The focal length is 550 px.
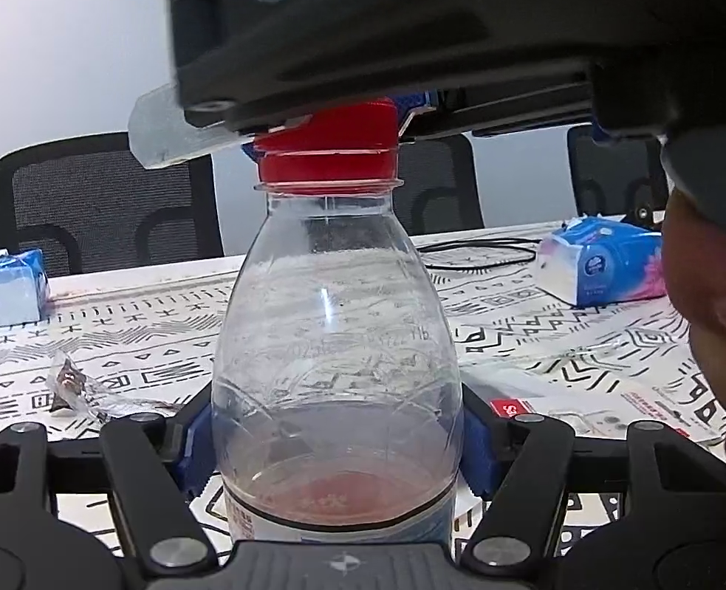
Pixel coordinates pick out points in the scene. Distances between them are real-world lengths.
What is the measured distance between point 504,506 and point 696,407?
30.5cm

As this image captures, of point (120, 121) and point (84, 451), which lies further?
point (120, 121)

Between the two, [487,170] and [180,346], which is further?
[487,170]

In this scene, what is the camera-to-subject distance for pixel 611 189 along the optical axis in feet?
4.654

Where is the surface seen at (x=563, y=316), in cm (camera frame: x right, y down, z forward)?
(20.2, 2.3, 53.2)

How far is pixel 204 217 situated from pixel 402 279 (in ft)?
3.215

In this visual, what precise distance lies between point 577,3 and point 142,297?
25.23 inches

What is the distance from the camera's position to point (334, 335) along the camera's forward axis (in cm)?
11.1

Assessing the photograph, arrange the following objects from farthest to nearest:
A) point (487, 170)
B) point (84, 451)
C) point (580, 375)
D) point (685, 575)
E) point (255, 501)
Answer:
1. point (487, 170)
2. point (580, 375)
3. point (255, 501)
4. point (84, 451)
5. point (685, 575)

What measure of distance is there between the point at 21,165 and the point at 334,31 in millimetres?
1076

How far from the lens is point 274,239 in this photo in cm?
11.8

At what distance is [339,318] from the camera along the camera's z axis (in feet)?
0.368

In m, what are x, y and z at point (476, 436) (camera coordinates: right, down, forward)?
(0.024, 0.030, 0.114)

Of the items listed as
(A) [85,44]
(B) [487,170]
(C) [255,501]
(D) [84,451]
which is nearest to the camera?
(D) [84,451]

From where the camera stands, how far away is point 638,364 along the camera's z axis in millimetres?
391

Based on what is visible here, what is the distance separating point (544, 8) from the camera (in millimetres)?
45

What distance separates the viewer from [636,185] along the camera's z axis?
4.809 feet

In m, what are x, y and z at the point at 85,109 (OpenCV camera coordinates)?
(-0.780, -0.516, 1.348)

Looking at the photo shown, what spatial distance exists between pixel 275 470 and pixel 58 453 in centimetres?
4.5

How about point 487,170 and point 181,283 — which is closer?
point 181,283

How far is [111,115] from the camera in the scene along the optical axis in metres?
1.396

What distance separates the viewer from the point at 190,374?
1.343 feet

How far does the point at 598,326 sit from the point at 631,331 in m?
0.036
